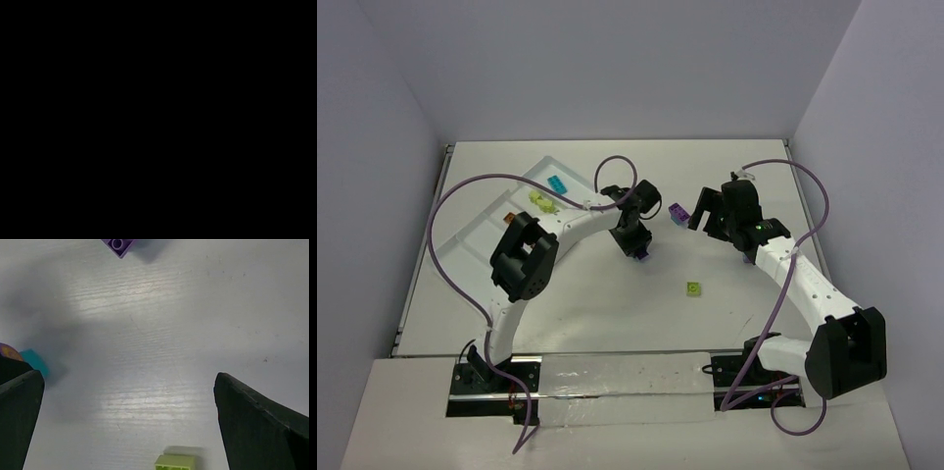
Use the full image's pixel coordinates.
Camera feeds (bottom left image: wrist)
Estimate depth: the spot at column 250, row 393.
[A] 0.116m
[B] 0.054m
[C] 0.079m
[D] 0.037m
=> A
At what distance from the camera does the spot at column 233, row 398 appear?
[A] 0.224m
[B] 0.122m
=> B
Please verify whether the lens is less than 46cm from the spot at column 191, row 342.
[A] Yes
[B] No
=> A
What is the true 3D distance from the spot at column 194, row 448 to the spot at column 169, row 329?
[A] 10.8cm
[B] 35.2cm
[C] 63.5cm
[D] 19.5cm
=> A
